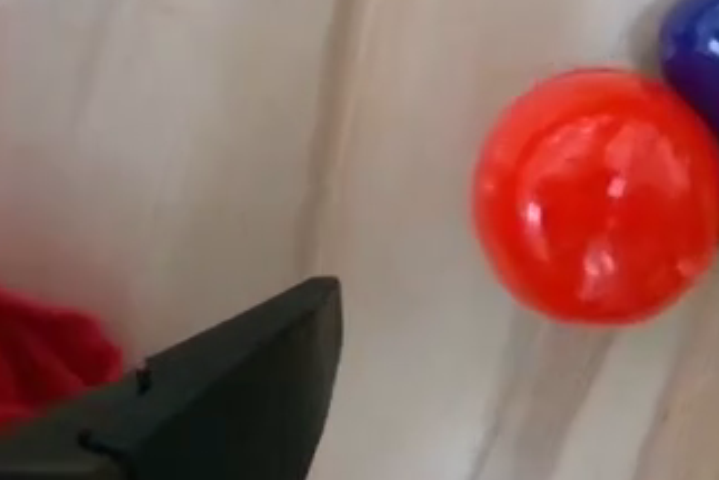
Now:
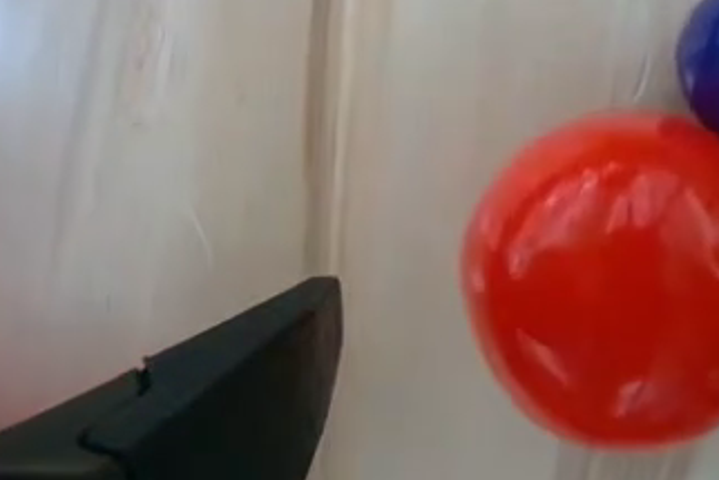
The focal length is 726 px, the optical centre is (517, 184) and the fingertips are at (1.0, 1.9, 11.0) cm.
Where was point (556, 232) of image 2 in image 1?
[559, 162]
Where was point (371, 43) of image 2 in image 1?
out of view
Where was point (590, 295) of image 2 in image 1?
[579, 212]
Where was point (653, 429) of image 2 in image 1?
[605, 314]
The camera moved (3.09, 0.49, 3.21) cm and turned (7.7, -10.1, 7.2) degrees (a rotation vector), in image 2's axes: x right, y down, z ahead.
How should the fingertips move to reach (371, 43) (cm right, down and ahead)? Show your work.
In image 1: out of view, so can't triangulate
Depth by eye ≈ 16.5 cm
Right of the camera = (x − centre x) × depth / focal length = (371 − 517) × 16.5 / 726 = -3.3 cm
Down from the camera = (y − centre y) × depth / focal length = (43 − 184) × 16.5 / 726 = -3.2 cm
From the fingertips = (right, down, depth) − fingertips = (-3.3, -3.2, 16.5) − (1.0, 1.9, 11.0) = (-4.3, -5.1, 5.5) cm
Would the fingertips close on that exact spot? no
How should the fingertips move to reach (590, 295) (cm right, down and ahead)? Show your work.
In image 1: (579, 212)
Lens distortion: small
Corrected for the turn = (579, 212) rotated by (-7.7, 10.1, -7.2) degrees = (722, 297)
Shift in x = 722 − 590 = 132 px
Pixels from centre = 722 − 517 = 205 px
Depth = (focal length × move right − pixels from centre × move ahead) / shift = (726 × 3.09 − 205 × 3.21) / 132 = (2243.34 − 658.05) / 132 = 1585.29 / 132 = 12.0 cm
Right of the camera = (x − centre x) × depth / focal length = (590 − 517) × 12.0 / 726 = 1.2 cm
Down from the camera = (y − centre y) × depth / focal length = (295 − 184) × 12.0 / 726 = 1.8 cm
From the fingertips = (right, down, depth) − fingertips = (1.2, 1.8, 12.0) − (1.0, 1.9, 11.0) = (0.2, -0.1, 1.0) cm
Would the fingertips close on that exact spot? maybe
